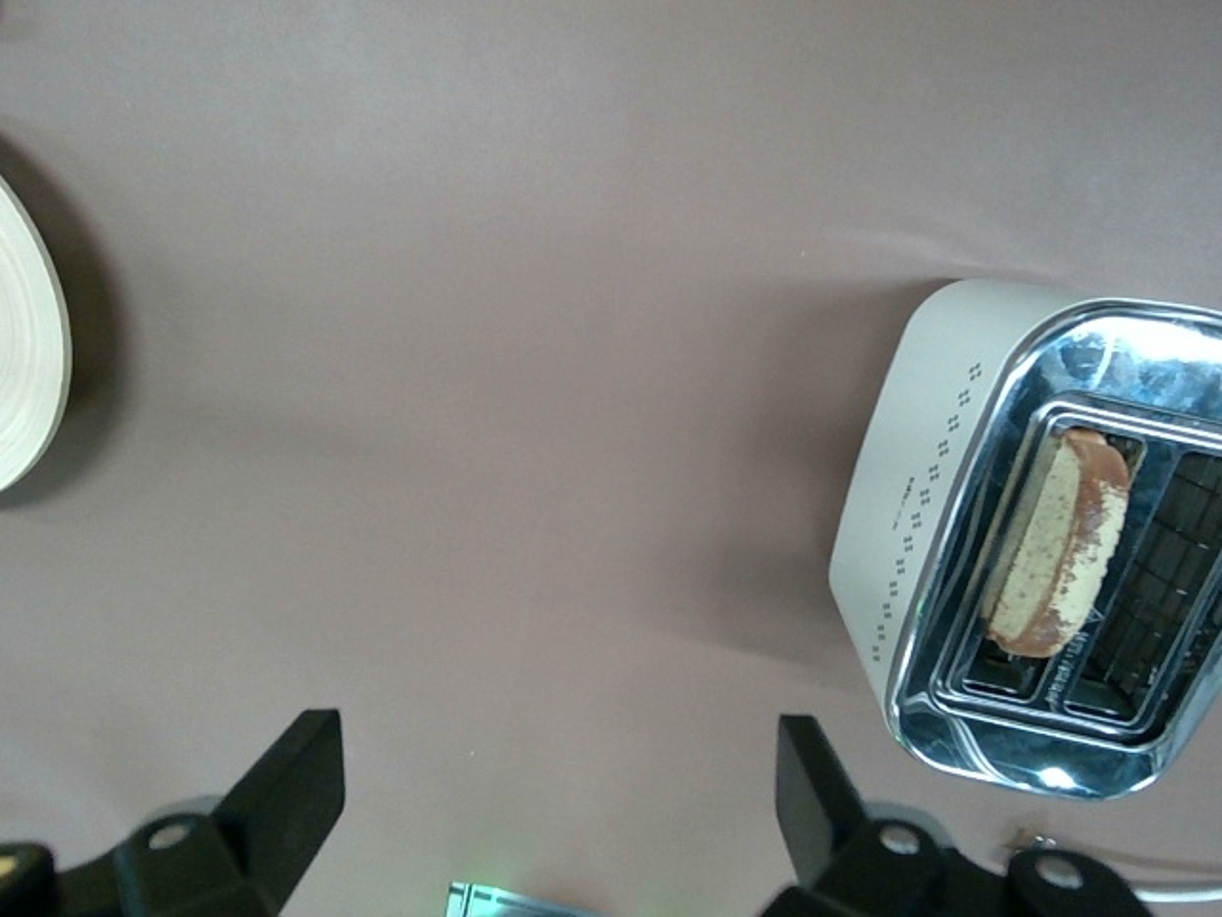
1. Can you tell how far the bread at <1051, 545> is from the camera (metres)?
0.313 metres
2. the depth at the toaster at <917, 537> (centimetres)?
37.6 centimetres
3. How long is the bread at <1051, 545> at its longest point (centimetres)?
10.4 centimetres
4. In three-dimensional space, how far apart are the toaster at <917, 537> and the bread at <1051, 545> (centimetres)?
7.1 centimetres
